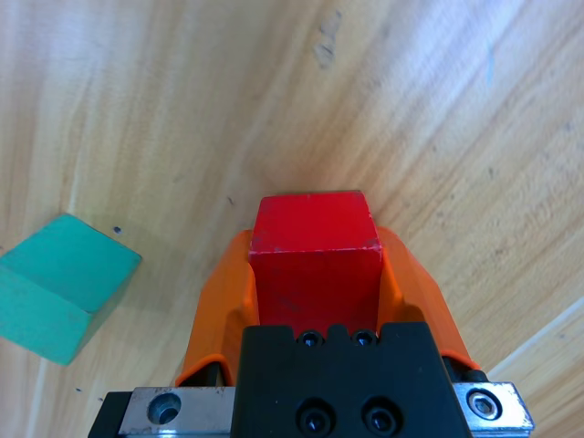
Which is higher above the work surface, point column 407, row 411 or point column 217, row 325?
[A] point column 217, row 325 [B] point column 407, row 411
[B]
